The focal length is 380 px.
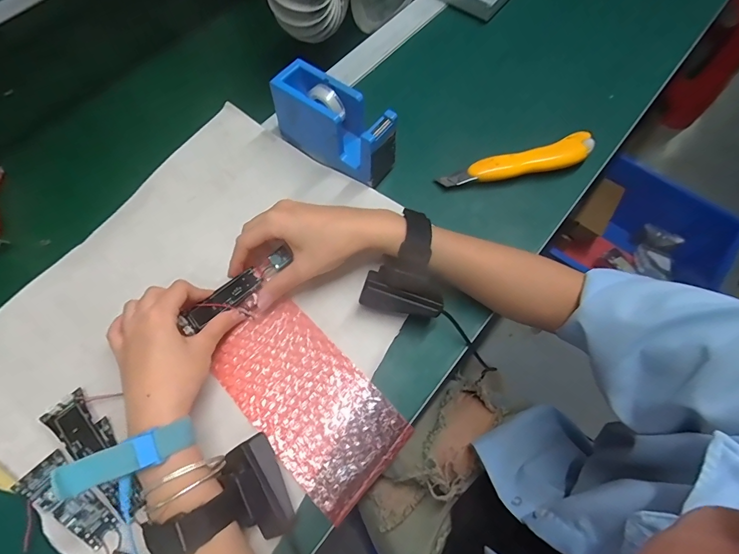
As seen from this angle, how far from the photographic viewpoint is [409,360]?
349mm

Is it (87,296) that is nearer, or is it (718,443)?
(718,443)

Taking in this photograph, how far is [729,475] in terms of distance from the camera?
0.196 metres

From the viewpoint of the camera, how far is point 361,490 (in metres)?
0.307

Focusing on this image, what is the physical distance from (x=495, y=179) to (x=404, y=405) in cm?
25.9

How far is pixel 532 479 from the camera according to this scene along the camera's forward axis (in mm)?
417

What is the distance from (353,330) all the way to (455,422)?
0.238 m

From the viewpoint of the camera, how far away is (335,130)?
1.218ft

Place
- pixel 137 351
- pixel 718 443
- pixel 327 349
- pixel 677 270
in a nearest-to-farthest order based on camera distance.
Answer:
pixel 718 443
pixel 137 351
pixel 327 349
pixel 677 270

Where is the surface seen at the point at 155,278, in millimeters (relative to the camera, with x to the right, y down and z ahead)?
(-211, 2, 374)

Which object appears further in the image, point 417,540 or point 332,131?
point 417,540

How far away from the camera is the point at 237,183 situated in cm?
41.3

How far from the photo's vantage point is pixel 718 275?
1165 millimetres

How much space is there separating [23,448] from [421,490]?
0.421 metres

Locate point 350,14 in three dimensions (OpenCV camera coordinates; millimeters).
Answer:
(-24, -318, 459)

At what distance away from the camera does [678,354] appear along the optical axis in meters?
0.248

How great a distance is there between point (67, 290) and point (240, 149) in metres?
0.221

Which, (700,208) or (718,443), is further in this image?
(700,208)

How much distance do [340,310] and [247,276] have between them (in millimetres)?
94

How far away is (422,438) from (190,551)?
0.975ft

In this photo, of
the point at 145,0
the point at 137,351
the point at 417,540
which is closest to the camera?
the point at 137,351

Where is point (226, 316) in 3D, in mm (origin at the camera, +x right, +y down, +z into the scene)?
(-129, 36, 341)

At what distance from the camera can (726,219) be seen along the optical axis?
100.9 cm
